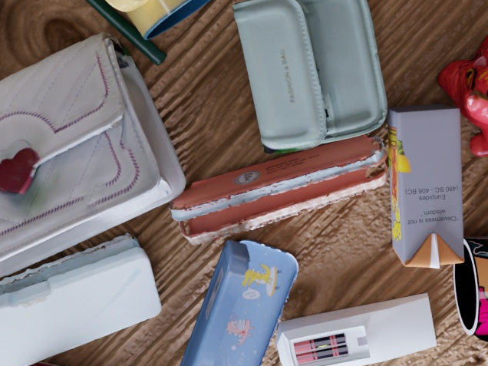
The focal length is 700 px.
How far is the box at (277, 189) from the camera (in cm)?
58.5
